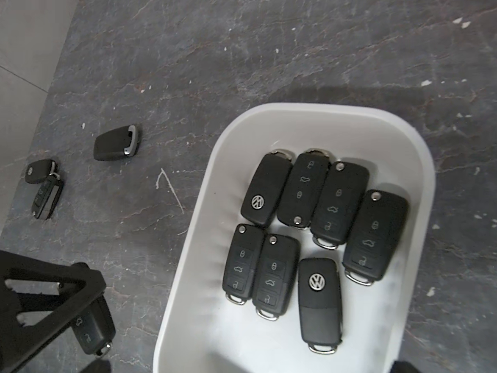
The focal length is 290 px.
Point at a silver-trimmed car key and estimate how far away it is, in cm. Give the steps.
Position in the image: (380, 219)
Opposite edges: (356, 282), (391, 193)
Apparent size = sqrt((391 - 356)^2 + (282 - 193)^2) = 96 px
True size: about 7.0 cm
Depth = focal length * true size / apparent size = 290 * 7.0 / 96 = 21.1 cm
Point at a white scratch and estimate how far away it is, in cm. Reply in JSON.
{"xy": [160, 176], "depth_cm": 35.8}
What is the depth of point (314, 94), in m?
0.283
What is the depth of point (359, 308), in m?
0.226
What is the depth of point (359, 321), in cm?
22.4
